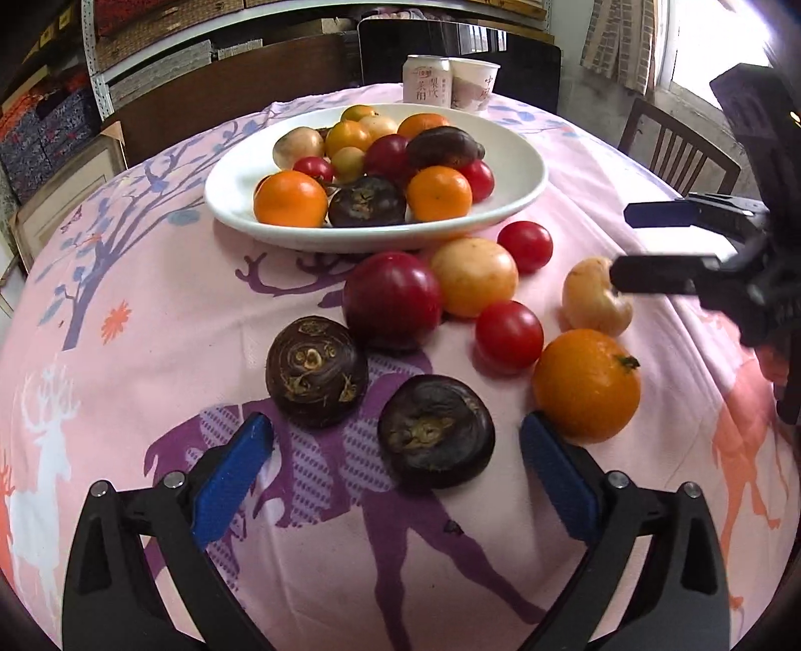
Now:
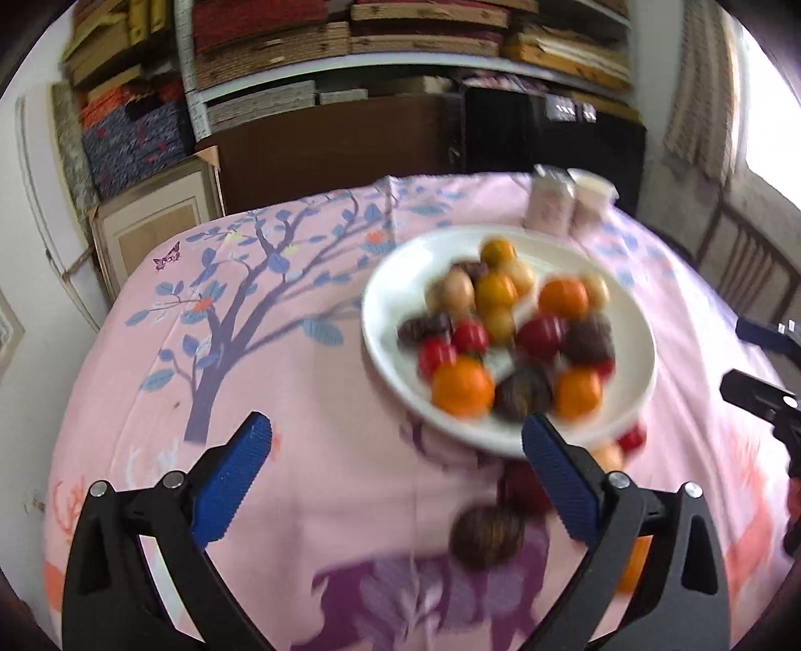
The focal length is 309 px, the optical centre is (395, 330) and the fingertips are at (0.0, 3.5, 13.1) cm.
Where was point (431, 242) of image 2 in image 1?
[291, 122]
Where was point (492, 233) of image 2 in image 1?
[355, 105]
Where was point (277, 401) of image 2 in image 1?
[134, 281]
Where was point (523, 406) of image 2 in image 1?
[365, 211]
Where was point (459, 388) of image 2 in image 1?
[275, 193]
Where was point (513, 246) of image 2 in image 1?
[376, 110]
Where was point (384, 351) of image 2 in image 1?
[226, 204]
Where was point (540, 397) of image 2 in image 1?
[386, 200]
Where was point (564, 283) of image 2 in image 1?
[422, 115]
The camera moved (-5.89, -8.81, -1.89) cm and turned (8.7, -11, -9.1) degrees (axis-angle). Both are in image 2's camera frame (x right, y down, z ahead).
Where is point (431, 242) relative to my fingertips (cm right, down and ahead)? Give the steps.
Match in image 1: (291, 122)
Lens distortion: too large to triangulate
Depth by eye ≈ 30.9 cm
Right of the camera ≈ 3.7 cm
Down from the camera ≈ -9.1 cm
Offset = (right, down, depth) - fingertips = (3.7, -9.1, 30.9) - (0.0, 3.5, 13.1) = (3.7, -12.6, 17.8) cm
Would closing now pinch that exact spot? no
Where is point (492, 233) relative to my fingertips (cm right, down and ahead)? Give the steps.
Match in image 1: (355, 105)
Lens distortion: too large to triangulate
Depth by eye ≈ 32.2 cm
Right of the camera ≈ 10.8 cm
Down from the camera ≈ -10.8 cm
Offset = (right, down, depth) - fingertips = (10.8, -10.8, 32.2) - (0.0, 3.5, 13.1) = (10.8, -14.3, 19.1) cm
Would closing now pinch that exact spot? no
